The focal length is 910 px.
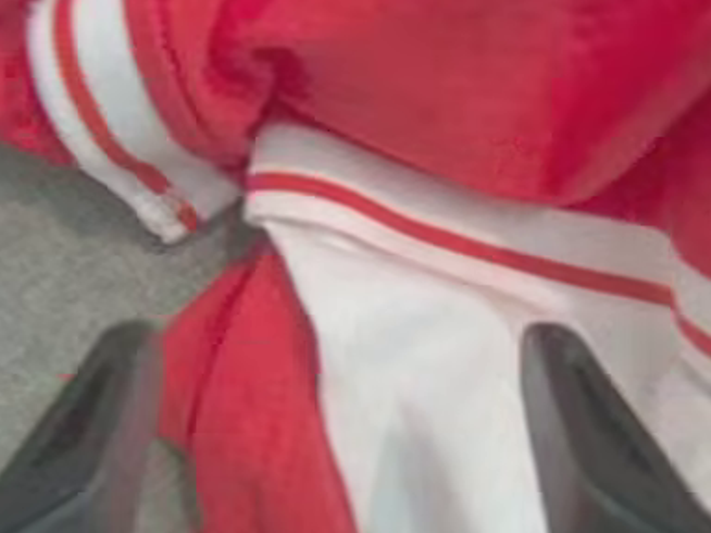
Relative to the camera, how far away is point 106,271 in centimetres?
15.9

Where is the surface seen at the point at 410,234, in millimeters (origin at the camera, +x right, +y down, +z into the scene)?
(9, -5, 154)

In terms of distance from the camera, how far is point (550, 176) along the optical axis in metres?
0.14

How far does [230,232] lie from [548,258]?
0.192 feet

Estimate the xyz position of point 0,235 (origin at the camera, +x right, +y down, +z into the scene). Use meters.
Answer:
(-0.061, -0.005, 0.154)

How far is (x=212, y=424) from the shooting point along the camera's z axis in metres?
0.15

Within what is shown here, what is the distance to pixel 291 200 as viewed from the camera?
15.3 centimetres

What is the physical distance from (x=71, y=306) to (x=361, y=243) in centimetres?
5.2

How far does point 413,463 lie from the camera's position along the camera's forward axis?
14.2 cm

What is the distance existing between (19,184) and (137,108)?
0.117ft

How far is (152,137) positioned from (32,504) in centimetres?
7.7

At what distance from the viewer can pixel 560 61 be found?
13.1 cm

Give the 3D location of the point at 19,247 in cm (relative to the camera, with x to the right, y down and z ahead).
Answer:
(-5.8, -0.3, 15.5)

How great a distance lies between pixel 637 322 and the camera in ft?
0.51

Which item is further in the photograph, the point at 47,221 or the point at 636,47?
the point at 47,221

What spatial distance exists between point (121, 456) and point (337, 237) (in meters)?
0.07

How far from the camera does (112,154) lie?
143mm

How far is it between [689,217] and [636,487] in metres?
0.08

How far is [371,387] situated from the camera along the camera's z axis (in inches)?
5.82
